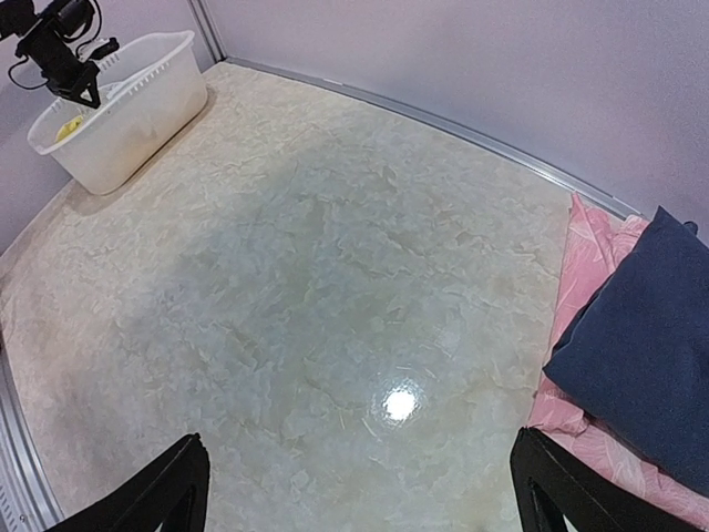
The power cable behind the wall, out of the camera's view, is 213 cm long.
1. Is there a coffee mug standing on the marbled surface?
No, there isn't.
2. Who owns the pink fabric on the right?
I can't tell from the photo who owns it.
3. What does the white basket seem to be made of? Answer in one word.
Plastic
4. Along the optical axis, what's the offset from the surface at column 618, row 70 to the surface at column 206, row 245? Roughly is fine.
It's 0.16 m deeper.
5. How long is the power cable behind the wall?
213 cm
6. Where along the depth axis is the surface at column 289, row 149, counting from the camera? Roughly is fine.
Approximately 0.53 m.
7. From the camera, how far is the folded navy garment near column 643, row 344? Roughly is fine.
The folded navy garment near column 643, row 344 sits about 0.25 m away.
